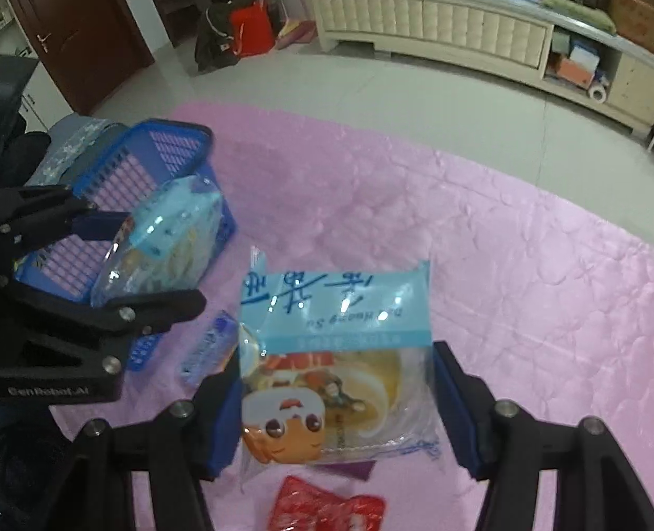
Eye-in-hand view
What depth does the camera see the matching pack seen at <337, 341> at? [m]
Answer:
0.106 meters
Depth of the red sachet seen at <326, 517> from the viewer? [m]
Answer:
0.201 meters
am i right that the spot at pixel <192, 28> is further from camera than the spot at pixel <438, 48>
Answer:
yes
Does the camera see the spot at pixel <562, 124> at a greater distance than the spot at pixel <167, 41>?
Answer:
no
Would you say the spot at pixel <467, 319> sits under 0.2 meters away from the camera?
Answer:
no
